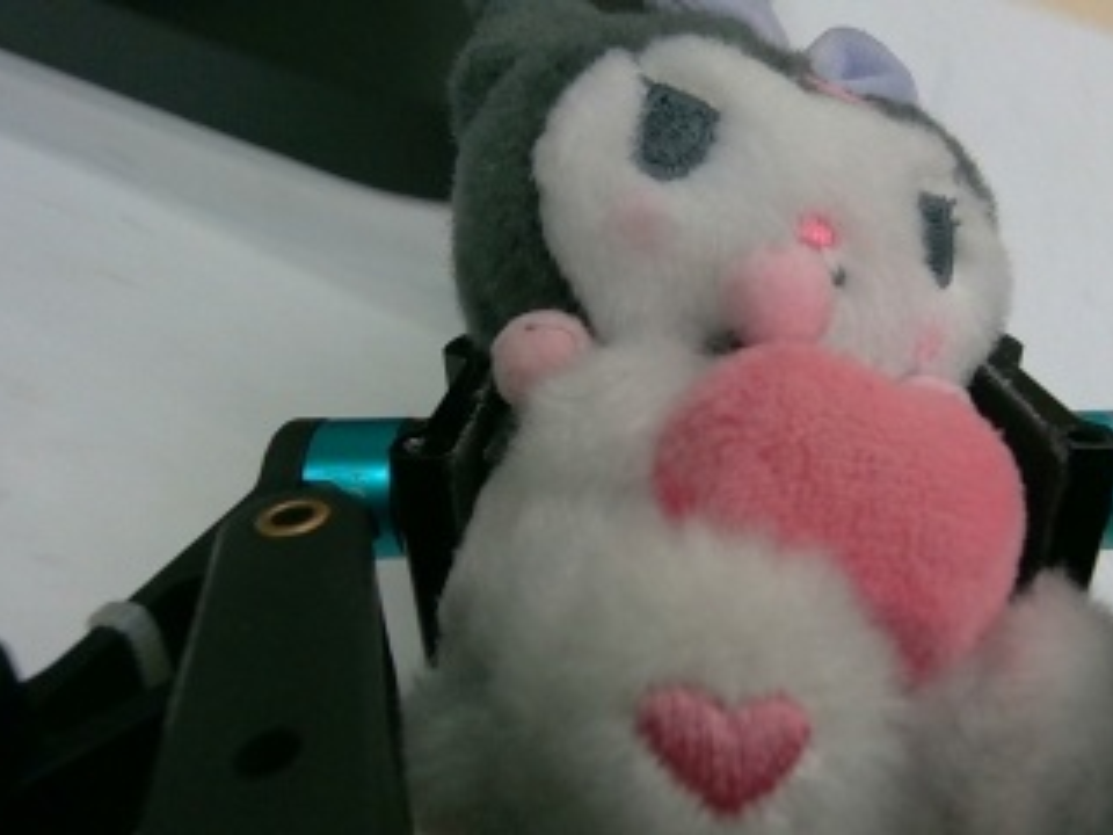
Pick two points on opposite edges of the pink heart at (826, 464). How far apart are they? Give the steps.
Actual size: about 3.2 cm
Endpoints: (704, 382), (1010, 588)
Apparent size = sqrt((1010 - 704)^2 + (588 - 382)^2) = 369 px
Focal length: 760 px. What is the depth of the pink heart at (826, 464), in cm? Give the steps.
Depth = focal length * actual size / apparent size = 760 * 3.2 / 369 = 6.6 cm
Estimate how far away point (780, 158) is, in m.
0.081
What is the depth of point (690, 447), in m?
0.064
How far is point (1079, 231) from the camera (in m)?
0.202
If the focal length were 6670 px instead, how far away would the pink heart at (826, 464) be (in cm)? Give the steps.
Depth = focal length * actual size / apparent size = 6670 * 3.2 / 369 = 57.8 cm
